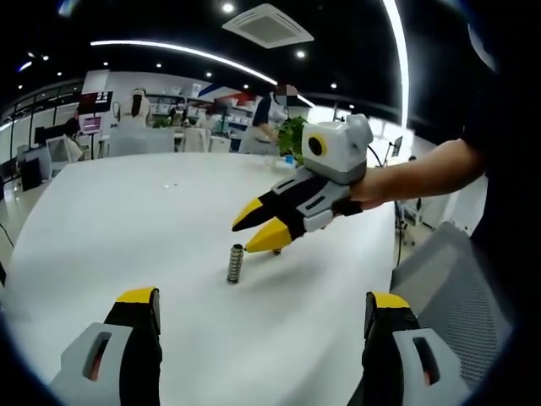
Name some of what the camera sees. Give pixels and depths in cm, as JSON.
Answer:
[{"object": "spring", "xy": [235, 264], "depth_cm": 20.8}, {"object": "table", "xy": [245, 190], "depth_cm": 57.0}]

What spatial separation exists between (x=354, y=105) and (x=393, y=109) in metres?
1.162

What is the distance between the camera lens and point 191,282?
200 mm

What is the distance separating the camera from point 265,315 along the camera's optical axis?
0.181 m

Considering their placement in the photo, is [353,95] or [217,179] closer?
[217,179]

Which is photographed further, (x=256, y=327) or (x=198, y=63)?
(x=198, y=63)

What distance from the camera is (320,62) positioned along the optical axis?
2.887 meters

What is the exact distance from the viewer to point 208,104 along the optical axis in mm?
4234

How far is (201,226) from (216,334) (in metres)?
0.218

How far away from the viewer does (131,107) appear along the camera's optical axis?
56.38 inches

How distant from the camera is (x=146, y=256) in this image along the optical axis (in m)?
0.212

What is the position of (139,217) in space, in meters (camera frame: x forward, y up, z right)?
(0.291, -0.017, -0.255)

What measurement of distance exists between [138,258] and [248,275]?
6.52 inches

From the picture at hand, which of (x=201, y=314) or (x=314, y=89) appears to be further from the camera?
(x=314, y=89)

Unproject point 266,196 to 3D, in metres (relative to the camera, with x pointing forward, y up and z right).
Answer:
(0.226, 0.016, -0.001)

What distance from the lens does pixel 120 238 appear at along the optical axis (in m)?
0.222

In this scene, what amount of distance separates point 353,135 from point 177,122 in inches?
150.27

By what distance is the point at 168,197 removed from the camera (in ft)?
1.329
